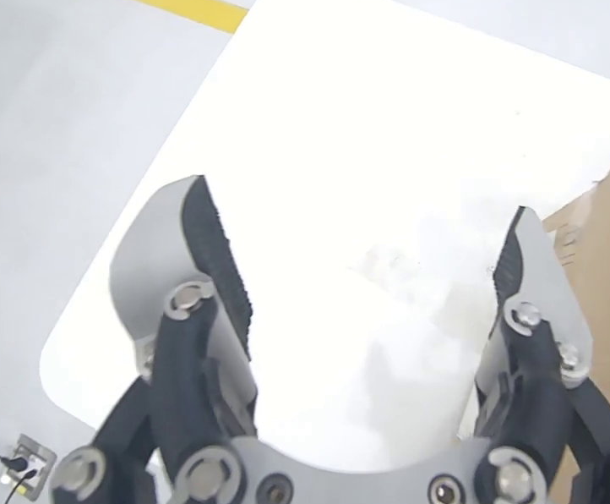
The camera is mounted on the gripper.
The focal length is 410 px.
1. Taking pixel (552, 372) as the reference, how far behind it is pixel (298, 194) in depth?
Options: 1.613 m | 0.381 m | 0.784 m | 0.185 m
0.381 m
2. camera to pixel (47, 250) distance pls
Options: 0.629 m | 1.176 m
1.176 m
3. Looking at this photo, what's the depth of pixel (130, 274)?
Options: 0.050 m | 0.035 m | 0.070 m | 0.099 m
0.099 m
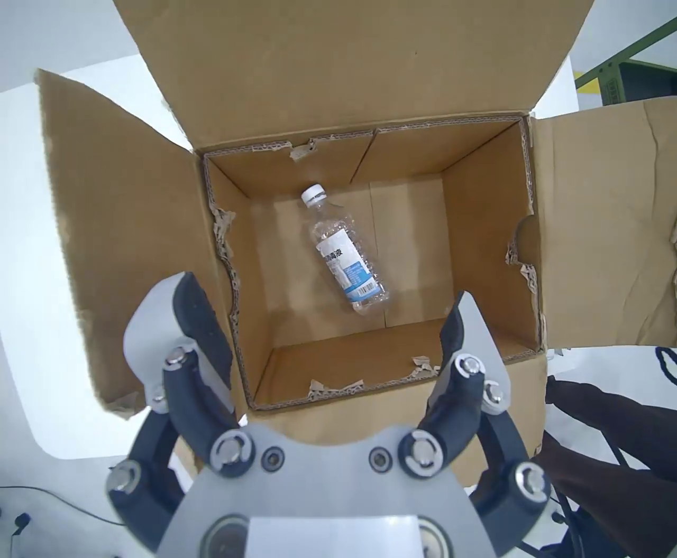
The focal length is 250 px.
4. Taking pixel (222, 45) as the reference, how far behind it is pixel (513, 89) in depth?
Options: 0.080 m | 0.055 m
0.055 m
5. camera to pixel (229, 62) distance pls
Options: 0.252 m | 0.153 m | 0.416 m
0.153 m
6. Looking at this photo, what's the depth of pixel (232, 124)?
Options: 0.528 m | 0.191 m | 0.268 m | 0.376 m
0.191 m
